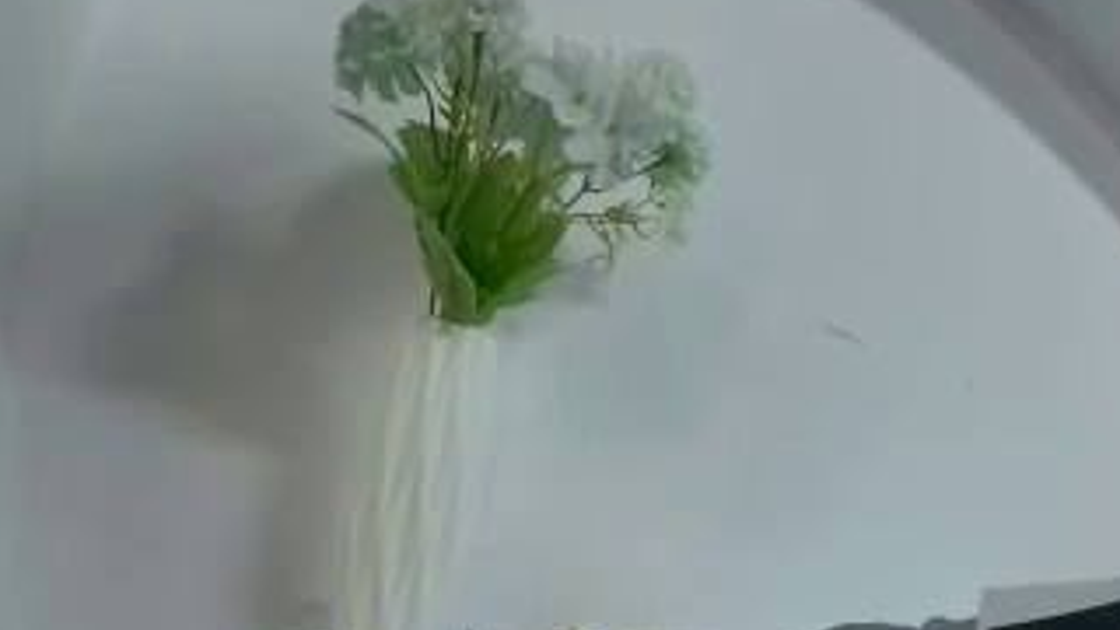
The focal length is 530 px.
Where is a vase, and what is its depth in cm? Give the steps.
Position in the image: (425, 439)
Edges: (344, 489), (473, 521)
Size in pixels = √((473 - 344)² + (521 - 489)²) = 133 px
Physical size ≈ 6.6 cm
Distance from the camera = focal length · physical size / size in pixels = 530 · 6.6 / 133 = 26.3 cm
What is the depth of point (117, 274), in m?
0.256
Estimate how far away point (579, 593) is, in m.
0.369
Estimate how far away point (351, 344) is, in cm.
30.4
